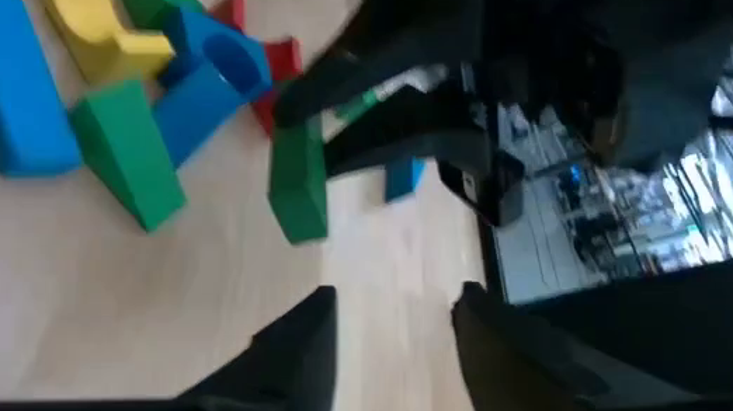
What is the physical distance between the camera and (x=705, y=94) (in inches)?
6.08

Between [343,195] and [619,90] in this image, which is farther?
[343,195]

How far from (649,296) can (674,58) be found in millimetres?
1446

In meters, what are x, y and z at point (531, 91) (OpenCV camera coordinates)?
(0.068, -0.047, 0.193)

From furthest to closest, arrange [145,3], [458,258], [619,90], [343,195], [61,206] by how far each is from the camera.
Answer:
[458,258], [343,195], [145,3], [61,206], [619,90]

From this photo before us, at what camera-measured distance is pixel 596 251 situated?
4.013 m

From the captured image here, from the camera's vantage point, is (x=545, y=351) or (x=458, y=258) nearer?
(x=545, y=351)

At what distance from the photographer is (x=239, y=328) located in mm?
229

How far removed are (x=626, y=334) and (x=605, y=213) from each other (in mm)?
3029

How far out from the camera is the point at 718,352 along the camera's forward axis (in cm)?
116.1

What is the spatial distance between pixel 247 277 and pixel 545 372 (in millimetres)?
204

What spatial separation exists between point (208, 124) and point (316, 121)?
0.297 feet

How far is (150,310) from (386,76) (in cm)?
13.8

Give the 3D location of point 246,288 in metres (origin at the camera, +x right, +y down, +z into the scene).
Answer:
(-0.065, 0.045, 0.243)

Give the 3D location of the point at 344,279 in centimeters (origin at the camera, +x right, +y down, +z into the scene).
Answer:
(-1.6, 5.3, 32.3)

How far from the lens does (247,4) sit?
339 millimetres

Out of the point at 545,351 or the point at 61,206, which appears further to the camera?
the point at 61,206

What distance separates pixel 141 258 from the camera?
196 mm

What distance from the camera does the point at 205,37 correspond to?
24.1 centimetres

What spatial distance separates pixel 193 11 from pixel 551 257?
14.118ft

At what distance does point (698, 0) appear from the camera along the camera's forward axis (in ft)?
0.574

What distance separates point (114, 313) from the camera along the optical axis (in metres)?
0.178

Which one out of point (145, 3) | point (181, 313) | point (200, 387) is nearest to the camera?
point (200, 387)
